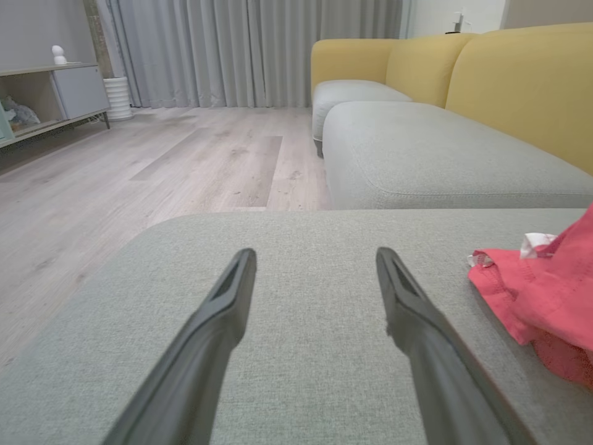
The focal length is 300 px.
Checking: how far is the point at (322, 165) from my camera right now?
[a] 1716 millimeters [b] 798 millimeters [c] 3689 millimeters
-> a
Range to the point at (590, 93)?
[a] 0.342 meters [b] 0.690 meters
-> b
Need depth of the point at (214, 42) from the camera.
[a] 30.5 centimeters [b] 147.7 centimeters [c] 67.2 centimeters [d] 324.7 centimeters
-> d
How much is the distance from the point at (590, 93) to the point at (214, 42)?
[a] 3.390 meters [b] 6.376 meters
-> a
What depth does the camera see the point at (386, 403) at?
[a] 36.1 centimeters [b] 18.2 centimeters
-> b
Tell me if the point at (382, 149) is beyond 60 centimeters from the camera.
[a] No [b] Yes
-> b
